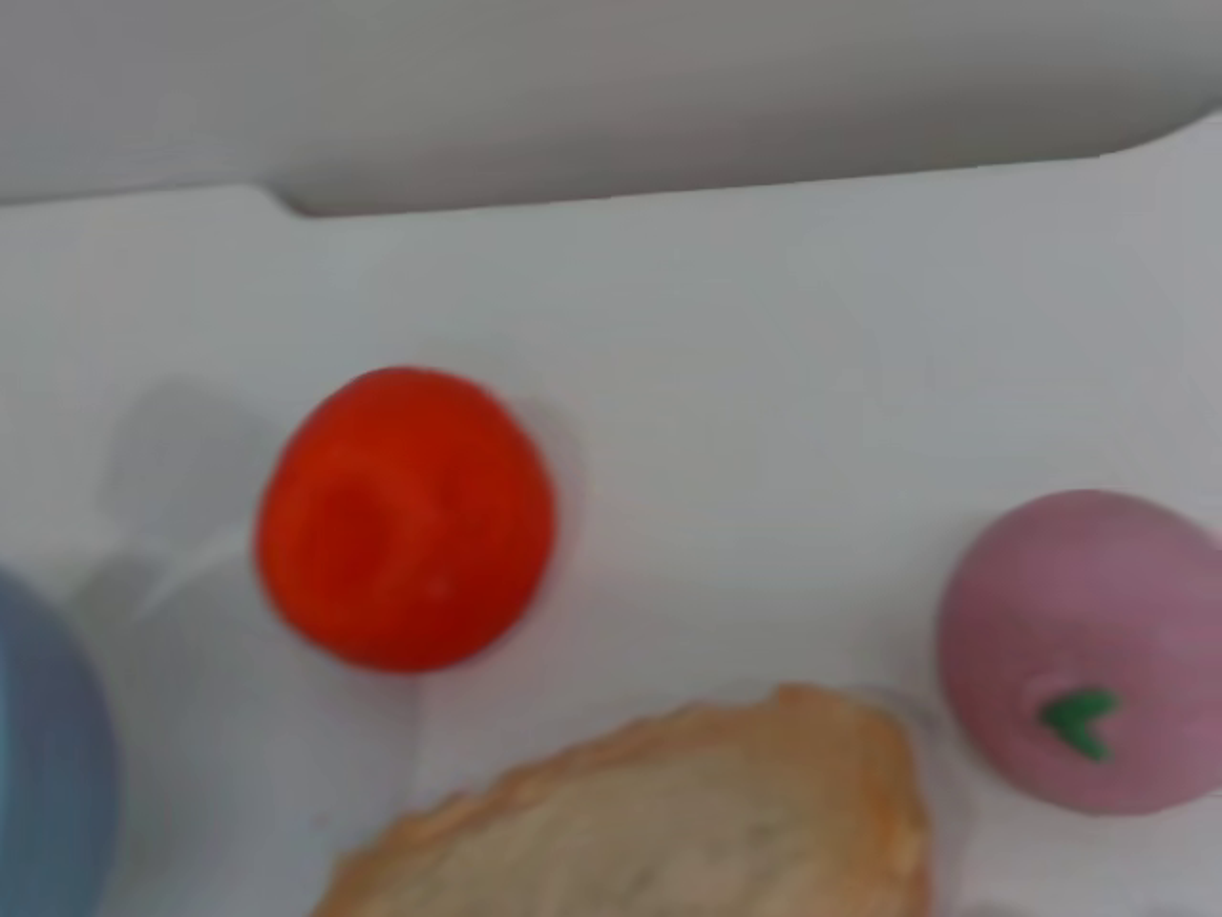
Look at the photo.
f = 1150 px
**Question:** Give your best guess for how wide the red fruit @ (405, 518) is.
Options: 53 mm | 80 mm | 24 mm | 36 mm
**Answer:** 80 mm

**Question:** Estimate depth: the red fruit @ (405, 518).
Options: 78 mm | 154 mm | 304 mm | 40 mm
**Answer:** 304 mm

